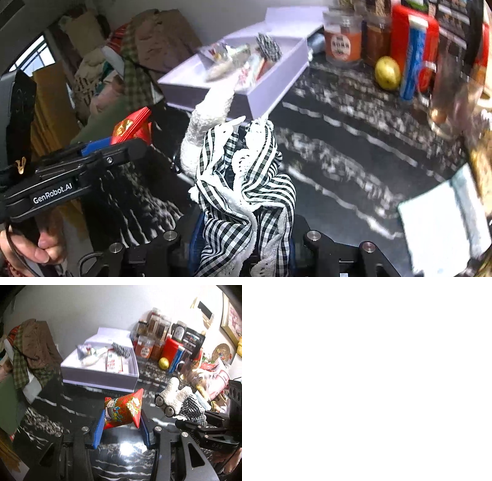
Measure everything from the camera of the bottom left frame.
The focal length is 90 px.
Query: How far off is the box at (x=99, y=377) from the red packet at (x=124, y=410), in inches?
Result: 6.3 inches.
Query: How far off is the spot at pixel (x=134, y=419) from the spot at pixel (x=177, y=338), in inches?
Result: 18.0 inches.
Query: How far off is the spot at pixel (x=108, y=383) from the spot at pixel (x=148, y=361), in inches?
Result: 11.8 inches.
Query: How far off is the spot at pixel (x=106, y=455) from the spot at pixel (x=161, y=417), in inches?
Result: 6.7 inches.
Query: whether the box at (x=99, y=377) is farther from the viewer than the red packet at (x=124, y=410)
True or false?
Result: True.
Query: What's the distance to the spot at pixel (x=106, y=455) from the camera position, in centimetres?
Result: 13.9 centimetres.
